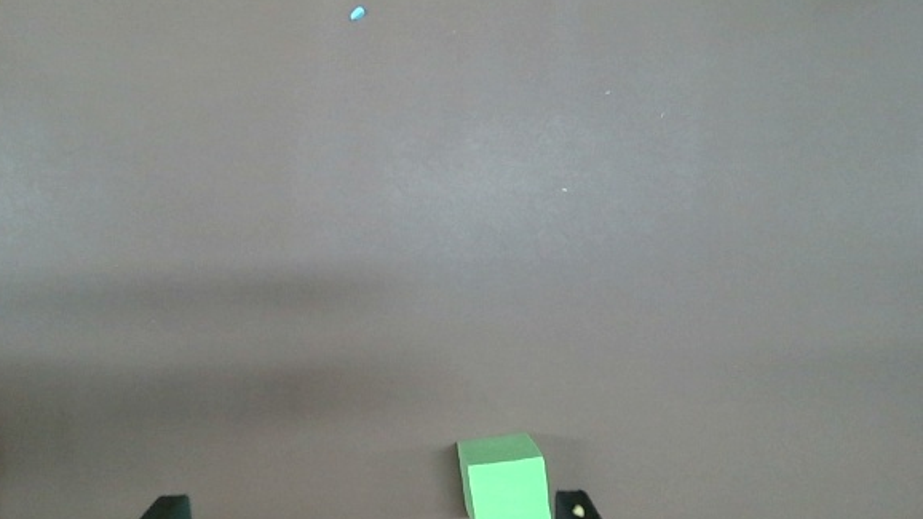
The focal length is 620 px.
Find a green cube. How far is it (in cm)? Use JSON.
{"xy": [502, 468], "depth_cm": 47.3}
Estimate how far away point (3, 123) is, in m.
0.493
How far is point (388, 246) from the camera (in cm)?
51.2
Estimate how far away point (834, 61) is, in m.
0.512
